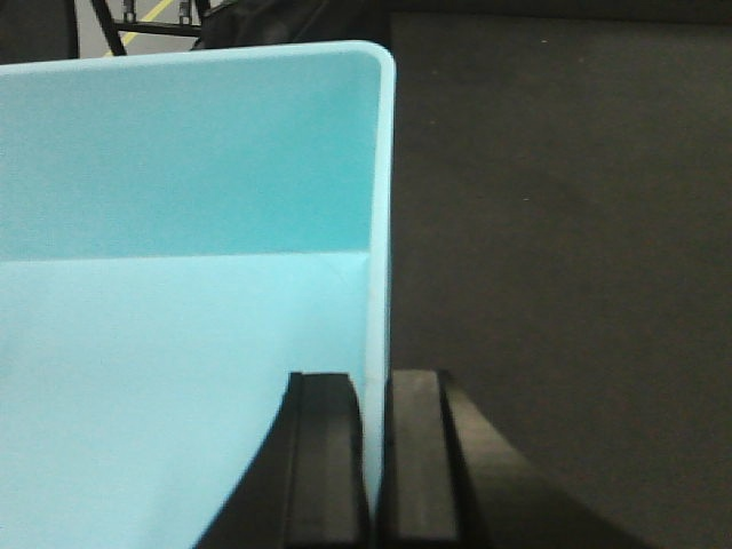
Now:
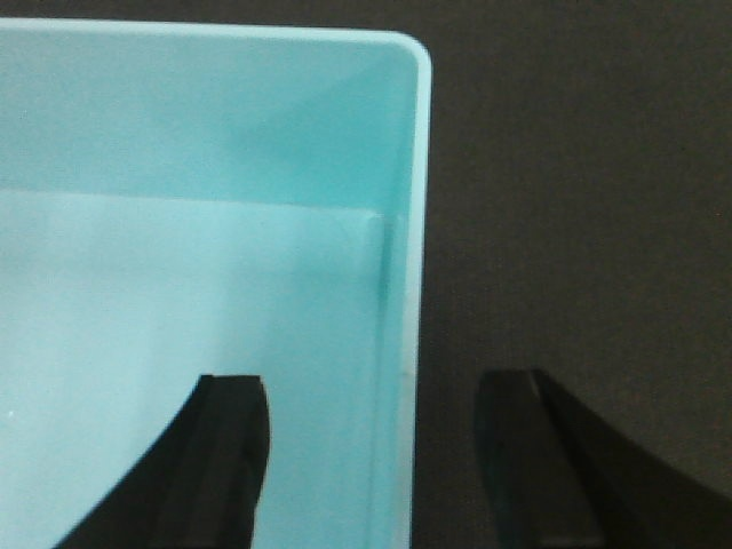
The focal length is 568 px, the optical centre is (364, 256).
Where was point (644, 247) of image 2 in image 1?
[604, 416]
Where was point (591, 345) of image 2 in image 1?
[570, 473]
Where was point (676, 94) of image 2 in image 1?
[626, 323]
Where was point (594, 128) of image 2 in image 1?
[575, 341]
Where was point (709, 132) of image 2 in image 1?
[646, 348]
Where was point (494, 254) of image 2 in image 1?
[513, 414]
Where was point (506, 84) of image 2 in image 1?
[522, 311]
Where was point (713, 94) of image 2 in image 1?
[649, 325]
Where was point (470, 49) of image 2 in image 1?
[501, 289]
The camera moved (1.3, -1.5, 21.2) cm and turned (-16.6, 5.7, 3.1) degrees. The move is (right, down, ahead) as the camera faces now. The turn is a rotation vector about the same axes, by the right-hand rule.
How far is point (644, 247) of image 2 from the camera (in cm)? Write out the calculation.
In image 1: (604, 416)
Lens distortion: small
With the camera's turn undone = (604, 416) rotated by (16.6, -5.7, -3.1) degrees = (536, 234)
Parallax in x = 536 - 644 = -108 px
Pixels from centre = 536 - 364 = 172 px
Depth = (focal length × move right - pixels from centre × move ahead) / parallax = (568 × 1.3 - 172 × 21.2) / (-108) = (738.4 - 3646.4) / (-108) = -2908 / (-108) = 26.9 cm
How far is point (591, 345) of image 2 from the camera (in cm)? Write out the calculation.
In image 1: (570, 473)
Lens distortion: small
With the camera's turn undone = (570, 473) rotated by (16.6, -5.7, -3.1) degrees = (504, 286)
Parallax in x = 504 - 591 = -87 px
Pixels from centre = 504 - 364 = 140 px
Depth = (focal length × move right - pixels from centre × move ahead) / parallax = (568 × 1.3 - 140 × 21.2) / (-87) = (738.4 - 2968) / (-87) = -2229.6 / (-87) = 25.6 cm
